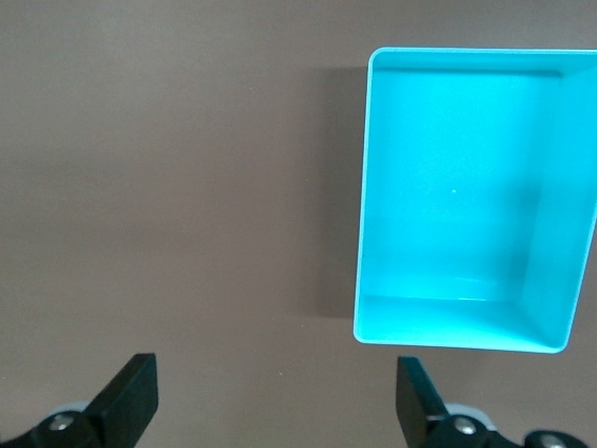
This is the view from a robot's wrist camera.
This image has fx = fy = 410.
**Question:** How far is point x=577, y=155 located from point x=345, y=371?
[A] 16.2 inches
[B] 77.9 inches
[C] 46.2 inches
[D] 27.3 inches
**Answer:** [A]

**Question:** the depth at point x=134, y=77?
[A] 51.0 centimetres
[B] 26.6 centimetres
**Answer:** [A]

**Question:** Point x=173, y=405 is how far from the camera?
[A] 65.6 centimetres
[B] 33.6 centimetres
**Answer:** [A]

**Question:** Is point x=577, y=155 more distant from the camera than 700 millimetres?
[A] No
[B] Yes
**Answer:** [A]

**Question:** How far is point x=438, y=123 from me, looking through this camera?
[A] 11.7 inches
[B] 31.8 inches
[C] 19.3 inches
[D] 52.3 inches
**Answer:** [C]

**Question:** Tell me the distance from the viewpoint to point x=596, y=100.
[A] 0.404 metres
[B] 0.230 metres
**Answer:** [A]

